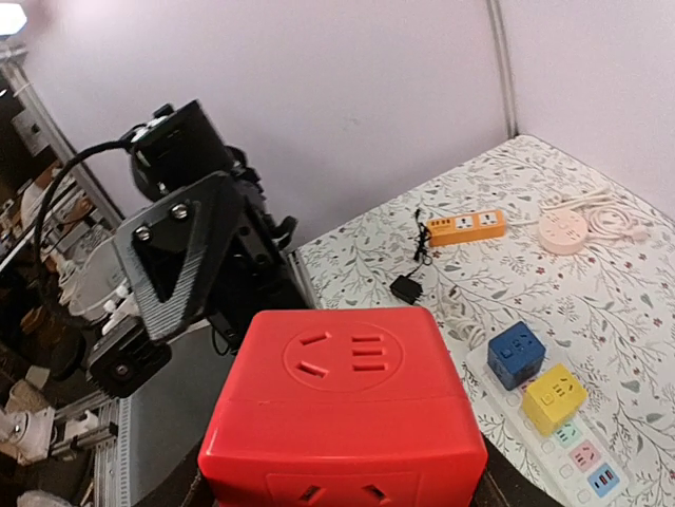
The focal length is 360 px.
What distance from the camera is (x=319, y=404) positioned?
72mm

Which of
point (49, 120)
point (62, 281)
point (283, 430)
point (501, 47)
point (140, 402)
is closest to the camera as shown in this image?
point (283, 430)

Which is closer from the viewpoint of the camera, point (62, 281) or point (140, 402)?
point (140, 402)

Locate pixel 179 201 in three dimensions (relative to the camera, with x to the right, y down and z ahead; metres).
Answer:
(-0.071, -0.022, 0.149)

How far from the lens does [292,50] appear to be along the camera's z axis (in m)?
0.656

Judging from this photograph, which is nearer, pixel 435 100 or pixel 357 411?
pixel 357 411

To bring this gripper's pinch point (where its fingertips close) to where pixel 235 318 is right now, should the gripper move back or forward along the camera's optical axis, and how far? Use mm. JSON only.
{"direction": "forward", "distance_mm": 117}

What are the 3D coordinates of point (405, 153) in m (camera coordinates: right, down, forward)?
(0.168, -0.246, 0.874)

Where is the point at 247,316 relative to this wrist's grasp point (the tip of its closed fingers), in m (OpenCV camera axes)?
(-0.057, -0.014, 0.118)

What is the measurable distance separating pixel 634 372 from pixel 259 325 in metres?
0.556

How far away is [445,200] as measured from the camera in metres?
0.799

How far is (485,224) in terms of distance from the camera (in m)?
0.661

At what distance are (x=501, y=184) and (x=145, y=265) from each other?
79.9cm

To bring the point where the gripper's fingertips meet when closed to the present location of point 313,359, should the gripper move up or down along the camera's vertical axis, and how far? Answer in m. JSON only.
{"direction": "up", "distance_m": 0.026}

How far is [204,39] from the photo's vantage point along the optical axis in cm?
58.8

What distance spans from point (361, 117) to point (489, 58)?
0.389 metres

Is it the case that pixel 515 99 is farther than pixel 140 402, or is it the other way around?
pixel 515 99

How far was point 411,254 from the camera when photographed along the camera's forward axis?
28.31 inches

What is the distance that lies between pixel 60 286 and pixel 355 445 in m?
1.520

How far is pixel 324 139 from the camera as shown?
31.23 inches

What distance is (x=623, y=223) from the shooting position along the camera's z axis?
1.831 ft

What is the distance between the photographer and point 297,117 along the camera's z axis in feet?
2.441

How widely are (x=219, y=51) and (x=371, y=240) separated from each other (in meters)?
0.515

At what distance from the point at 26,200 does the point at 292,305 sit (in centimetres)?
146.1

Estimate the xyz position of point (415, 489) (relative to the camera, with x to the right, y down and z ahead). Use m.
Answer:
(0.015, 0.048, 0.061)

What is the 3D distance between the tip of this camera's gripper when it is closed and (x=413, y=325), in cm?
3.8

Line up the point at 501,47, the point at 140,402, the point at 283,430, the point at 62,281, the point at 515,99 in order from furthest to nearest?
1. the point at 62,281
2. the point at 515,99
3. the point at 501,47
4. the point at 140,402
5. the point at 283,430
